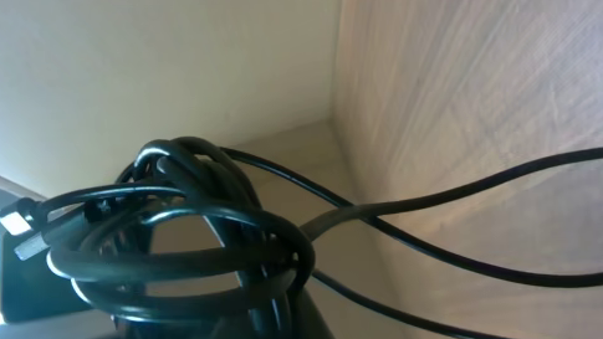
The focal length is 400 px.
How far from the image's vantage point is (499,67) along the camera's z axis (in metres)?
0.308

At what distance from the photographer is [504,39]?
293 millimetres

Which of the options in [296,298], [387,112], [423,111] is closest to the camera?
[296,298]

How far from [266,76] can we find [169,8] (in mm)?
266

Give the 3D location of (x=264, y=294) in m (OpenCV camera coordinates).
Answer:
(-0.007, 0.024, 0.076)

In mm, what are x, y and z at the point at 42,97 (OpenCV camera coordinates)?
(-437, -122, 646)

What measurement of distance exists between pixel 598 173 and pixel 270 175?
2.728 ft

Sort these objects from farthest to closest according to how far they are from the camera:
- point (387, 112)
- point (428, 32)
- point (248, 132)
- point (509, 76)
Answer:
point (248, 132) > point (387, 112) > point (428, 32) > point (509, 76)

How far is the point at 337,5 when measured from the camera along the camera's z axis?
65.8 centimetres

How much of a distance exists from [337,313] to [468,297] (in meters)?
0.479

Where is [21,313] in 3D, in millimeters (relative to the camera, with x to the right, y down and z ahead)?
(-117, 60, 161)

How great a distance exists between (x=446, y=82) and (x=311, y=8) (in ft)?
1.088

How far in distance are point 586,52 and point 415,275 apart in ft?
1.779

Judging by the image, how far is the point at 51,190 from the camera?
968mm

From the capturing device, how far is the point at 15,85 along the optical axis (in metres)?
0.600

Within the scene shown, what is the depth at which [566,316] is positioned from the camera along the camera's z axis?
0.326m

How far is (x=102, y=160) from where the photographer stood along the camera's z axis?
0.904 metres

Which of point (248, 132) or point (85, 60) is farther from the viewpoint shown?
point (248, 132)

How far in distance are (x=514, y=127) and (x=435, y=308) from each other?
0.426 metres

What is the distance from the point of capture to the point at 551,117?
272mm

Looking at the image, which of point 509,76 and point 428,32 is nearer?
point 509,76

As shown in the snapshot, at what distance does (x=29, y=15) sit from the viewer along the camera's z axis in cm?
49.2
